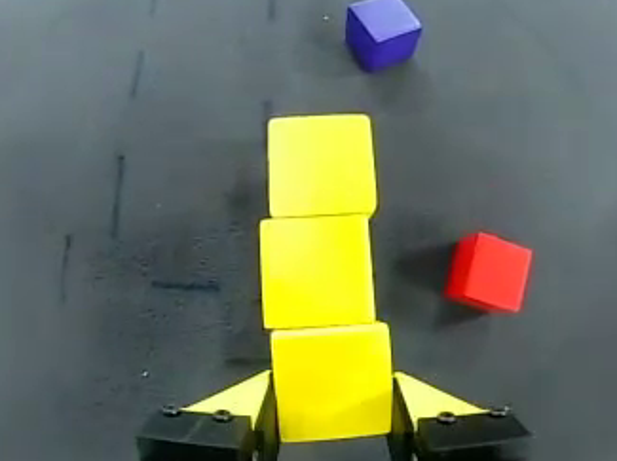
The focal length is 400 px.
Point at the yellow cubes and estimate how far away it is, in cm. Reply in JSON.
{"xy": [319, 270], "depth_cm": 10.4}
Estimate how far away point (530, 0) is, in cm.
24.2
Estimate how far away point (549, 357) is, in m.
0.194
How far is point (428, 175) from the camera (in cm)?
21.0
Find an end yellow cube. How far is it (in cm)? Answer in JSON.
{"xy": [331, 380], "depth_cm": 9.9}
